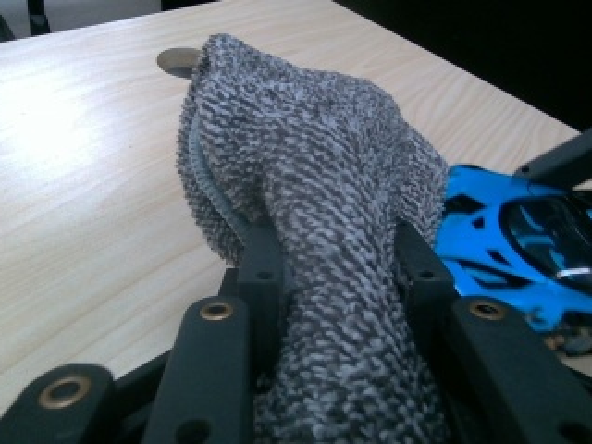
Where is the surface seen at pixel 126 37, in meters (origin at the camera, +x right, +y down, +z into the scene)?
(-0.139, -0.151, 0.326)

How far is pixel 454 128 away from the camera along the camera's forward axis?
34.4 centimetres

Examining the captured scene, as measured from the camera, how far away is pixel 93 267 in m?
0.19

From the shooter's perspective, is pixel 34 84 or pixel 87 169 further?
pixel 34 84

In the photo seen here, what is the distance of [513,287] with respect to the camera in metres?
0.12

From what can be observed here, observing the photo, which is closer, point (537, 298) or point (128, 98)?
point (537, 298)

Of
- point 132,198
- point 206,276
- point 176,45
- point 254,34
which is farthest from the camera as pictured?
point 254,34

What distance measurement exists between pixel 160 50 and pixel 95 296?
227 mm

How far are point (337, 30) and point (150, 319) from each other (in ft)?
1.20

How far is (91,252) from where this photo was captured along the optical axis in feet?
0.63

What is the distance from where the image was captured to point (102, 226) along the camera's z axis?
202 mm

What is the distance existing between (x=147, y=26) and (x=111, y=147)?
0.535 ft

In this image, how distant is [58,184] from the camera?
0.21 m

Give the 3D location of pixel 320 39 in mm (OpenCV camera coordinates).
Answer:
(25, -183, 402)

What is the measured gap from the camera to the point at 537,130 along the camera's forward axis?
37.7 cm

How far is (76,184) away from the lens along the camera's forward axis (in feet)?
0.71

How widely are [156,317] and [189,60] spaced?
24.9 cm

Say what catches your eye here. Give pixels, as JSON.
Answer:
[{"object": "grey knitted cloth", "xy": [315, 213]}]
